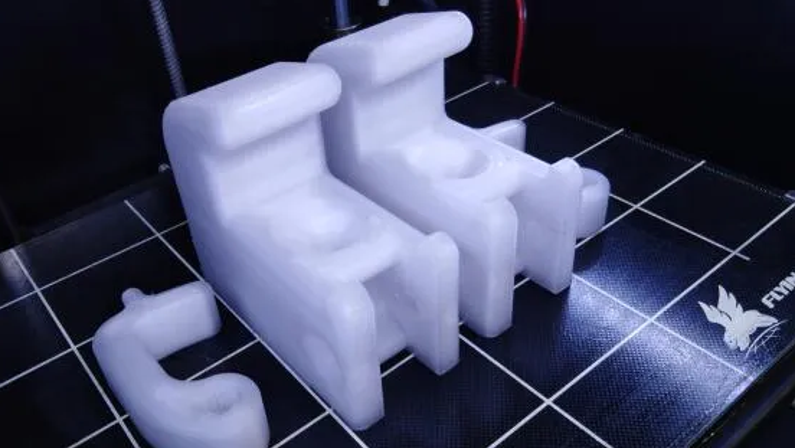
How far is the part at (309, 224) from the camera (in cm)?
18.5
